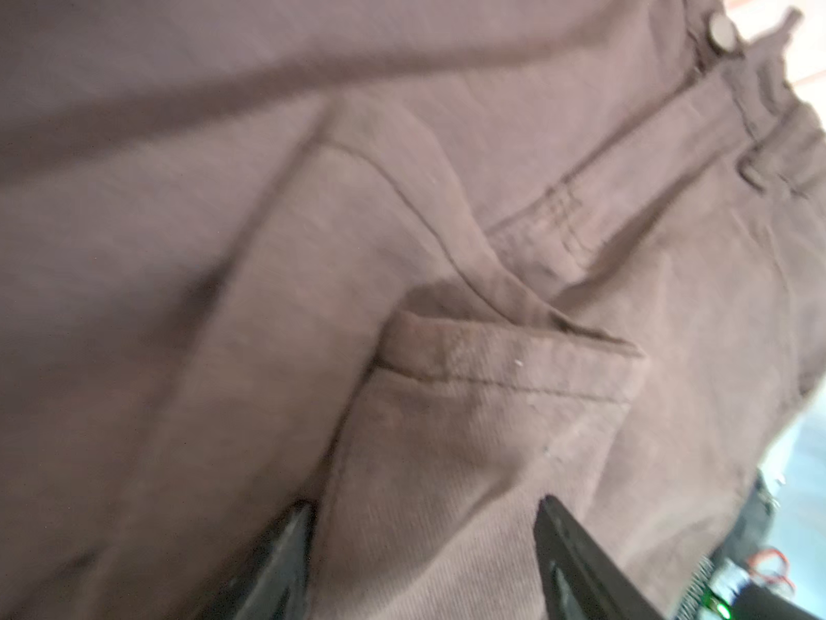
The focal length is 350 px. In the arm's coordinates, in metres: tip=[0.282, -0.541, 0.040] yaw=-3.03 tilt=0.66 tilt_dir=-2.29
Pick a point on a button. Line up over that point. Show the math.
Button: pixel (721, 33)
Where the gripper would land: (421, 521)
Gap right in the picture ≈ 0.167 m
Gap up in the picture ≈ 0.178 m
Picture right, in the arm's axes = (cos(yaw), sin(yaw)) = (cos(-3.03), sin(-3.03)) = (-0.994, -0.111)
Picture up, in the arm's axes = (-sin(yaw), cos(yaw)) = (0.111, -0.994)
Move = gap right × picture right + gap up × picture up = 0.167 × (-0.994, -0.111) + 0.178 × (0.111, -0.994) = (-0.146, -0.195) m
Target = tip + move = (0.282, -0.541) + (-0.146, -0.195) = (0.136, -0.736) m
Distance to move = √((-0.146)² + (-0.195)²) = 0.244 m
Already lined up (within 0.02 m)? 0.244 ≥ 0.02, so no
